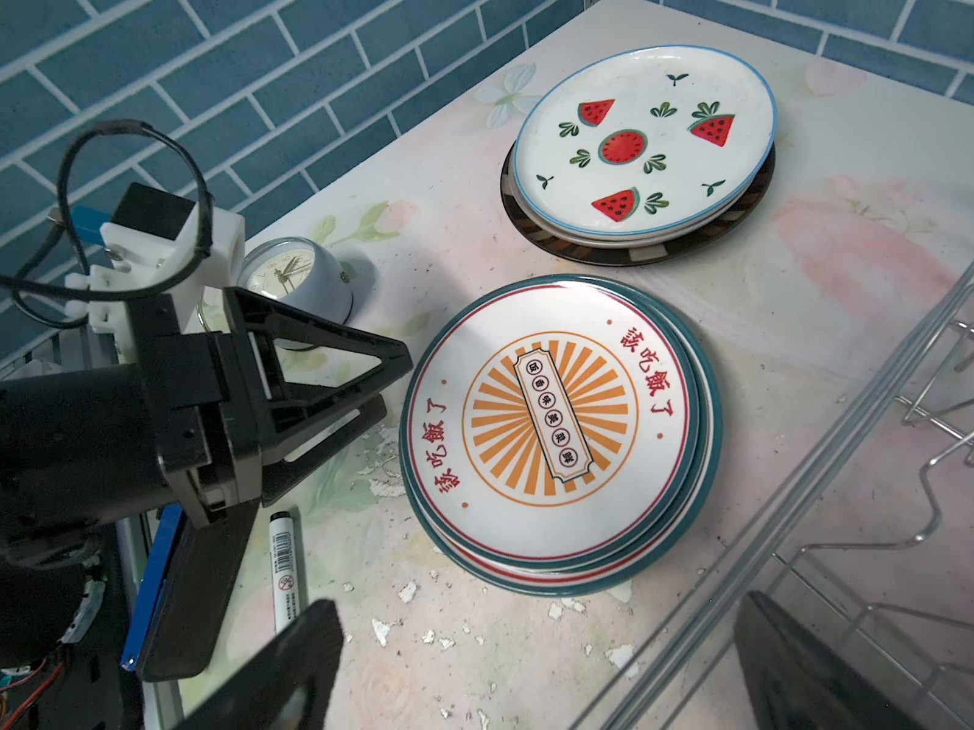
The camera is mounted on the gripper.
**Question:** Which way should the plate at (653, 130) slide to get closer to the centre of the photo, right or left?
[A] left
[B] right
**Answer:** [A] left

**Question:** Would a gripper starting at the right edge of the image have less or more risk of hitting the plate at (653, 130) than one at the left edge?
[A] more
[B] less
**Answer:** [A] more

